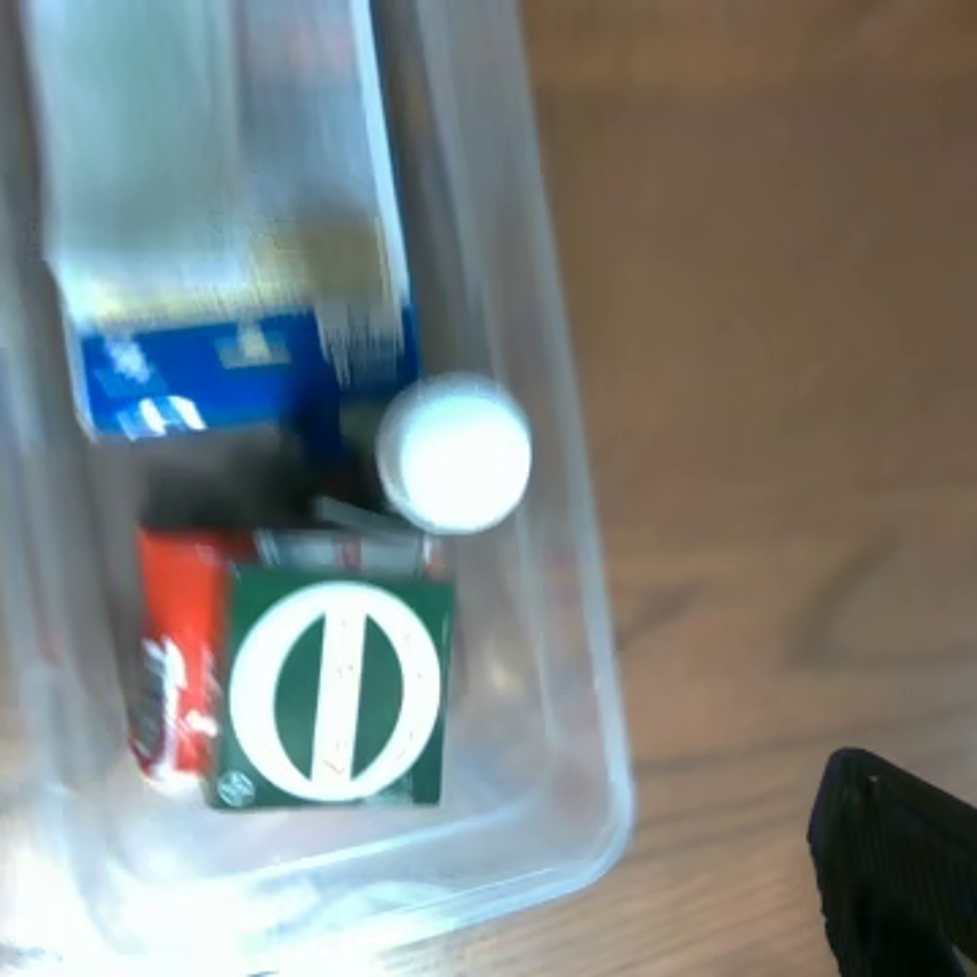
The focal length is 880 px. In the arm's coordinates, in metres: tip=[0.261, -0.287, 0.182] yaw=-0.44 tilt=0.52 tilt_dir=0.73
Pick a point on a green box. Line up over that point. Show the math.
Green box: at (340, 639)
Where the gripper would land: (253, 630)
Gap right in the image ≈ 0.022 m
Gap up in the image ≈ -0.003 m
Image right, in the arm's axes = (cos(yaw), sin(yaw)) = (cos(-0.44), sin(-0.44)) = (0.905, -0.426)
Image up, in the arm's axes = (-sin(yaw), cos(yaw)) = (0.426, 0.905)
Move = gap right × image right + gap up × image up = 0.022 × (0.905, -0.426) + (-0.003) × (0.426, 0.905) = (0.019, -0.012) m
New position = tip + move = (0.261, -0.287) + (0.019, -0.012) = (0.280, -0.299) m
Distance to move = √(0.019² + (-0.012)²) = 0.022 m
Lined up to begin with (within 0.02 m)? 0.022 ≥ 0.02, so no
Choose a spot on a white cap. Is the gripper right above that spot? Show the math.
White cap: at (454, 432)
Where the gripper would land: (253, 630)
Gap right in the image ≈ 0.036 m
Gap up in the image ≈ 0.047 m
Image right, in the arm's axes = (cos(yaw), sin(yaw)) = (cos(-0.44), sin(-0.44)) = (0.905, -0.426)
Image up, in the arm's axes = (-sin(yaw), cos(yaw)) = (0.426, 0.905)
Move = gap right × image right + gap up × image up = 0.036 × (0.905, -0.426) + 0.047 × (0.426, 0.905) = (0.053, 0.027) m
New position = tip + move = (0.261, -0.287) + (0.053, 0.027) = (0.314, -0.260) m
Distance to move = √(0.053² + 0.027²) = 0.059 m
Lined up (within 0.02 m)? 0.059 ≥ 0.02, so no
